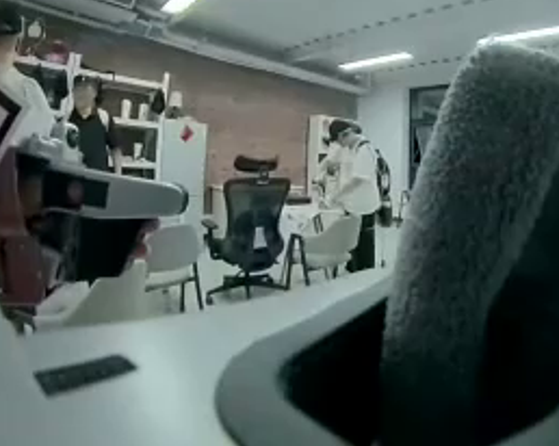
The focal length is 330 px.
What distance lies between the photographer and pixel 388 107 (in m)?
5.190

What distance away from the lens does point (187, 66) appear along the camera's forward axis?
170.89 inches

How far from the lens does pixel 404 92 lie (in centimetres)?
493.0

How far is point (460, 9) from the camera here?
8.289 feet

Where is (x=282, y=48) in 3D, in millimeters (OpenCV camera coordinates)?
(-114, -2618, 4799)

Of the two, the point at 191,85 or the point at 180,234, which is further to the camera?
the point at 191,85

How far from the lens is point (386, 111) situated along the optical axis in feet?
17.143

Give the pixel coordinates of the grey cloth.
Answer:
(484, 265)

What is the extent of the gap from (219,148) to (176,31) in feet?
5.385

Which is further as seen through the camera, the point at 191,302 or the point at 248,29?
the point at 248,29

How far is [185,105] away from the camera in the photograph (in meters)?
4.454

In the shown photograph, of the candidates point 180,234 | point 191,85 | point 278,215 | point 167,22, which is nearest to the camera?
point 180,234

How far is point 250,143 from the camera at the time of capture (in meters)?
5.058

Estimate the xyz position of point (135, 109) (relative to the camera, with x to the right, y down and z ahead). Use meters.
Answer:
(-1.744, -1.186, 3.935)

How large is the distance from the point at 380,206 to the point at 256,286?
51.19 inches

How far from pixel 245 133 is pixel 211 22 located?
1.626 m

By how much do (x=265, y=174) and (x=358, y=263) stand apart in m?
1.108

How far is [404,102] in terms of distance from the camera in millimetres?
4973
